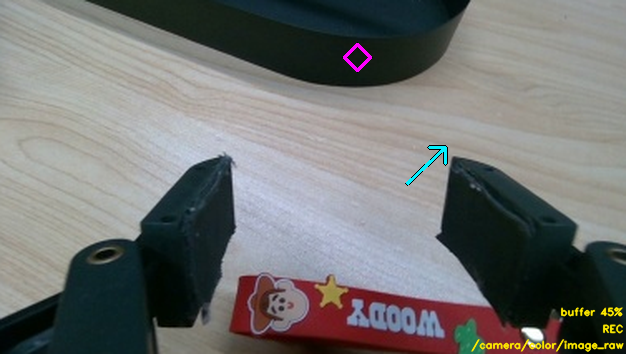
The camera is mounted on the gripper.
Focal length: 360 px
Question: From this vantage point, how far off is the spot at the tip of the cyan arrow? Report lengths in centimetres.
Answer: 17.0

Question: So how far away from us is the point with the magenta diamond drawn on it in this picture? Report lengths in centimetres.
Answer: 17.1

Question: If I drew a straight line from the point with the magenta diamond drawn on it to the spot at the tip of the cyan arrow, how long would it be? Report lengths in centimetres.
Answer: 5.9

